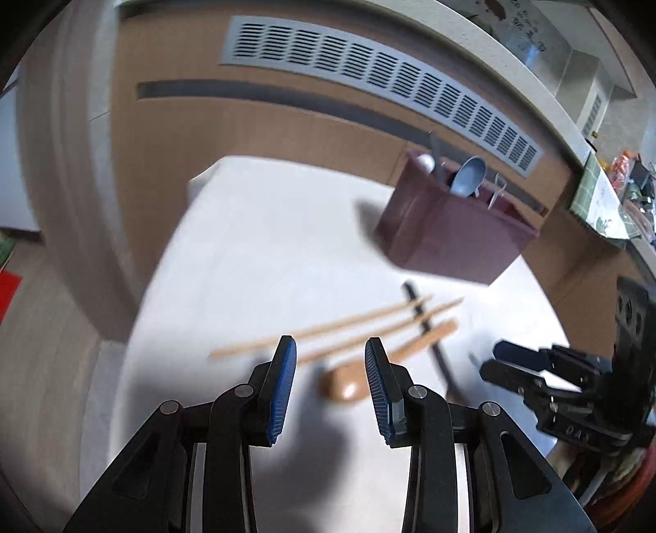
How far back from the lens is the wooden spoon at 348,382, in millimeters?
About 162 mm

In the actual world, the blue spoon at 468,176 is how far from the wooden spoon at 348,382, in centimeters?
About 25.5 cm

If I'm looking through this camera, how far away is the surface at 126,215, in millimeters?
About 373 mm

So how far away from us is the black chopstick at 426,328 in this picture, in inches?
About 8.7 in

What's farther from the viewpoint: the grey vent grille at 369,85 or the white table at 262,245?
The grey vent grille

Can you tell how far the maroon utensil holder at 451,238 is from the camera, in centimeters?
About 22.8 cm

